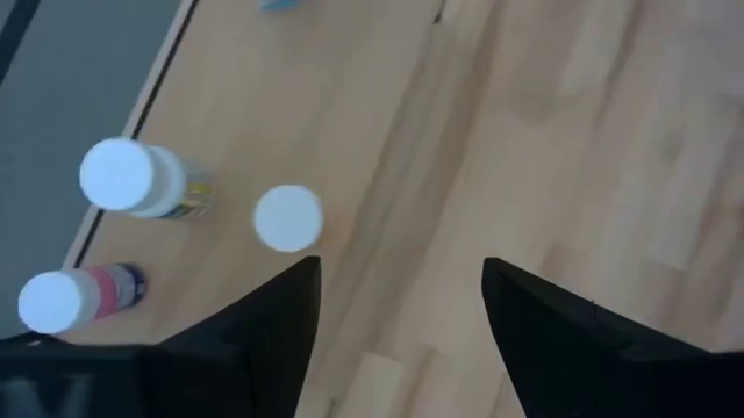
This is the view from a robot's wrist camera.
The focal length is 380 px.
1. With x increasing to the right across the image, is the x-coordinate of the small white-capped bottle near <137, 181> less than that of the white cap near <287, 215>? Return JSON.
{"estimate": "yes"}
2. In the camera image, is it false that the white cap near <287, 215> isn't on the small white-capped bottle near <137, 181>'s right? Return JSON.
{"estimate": "yes"}
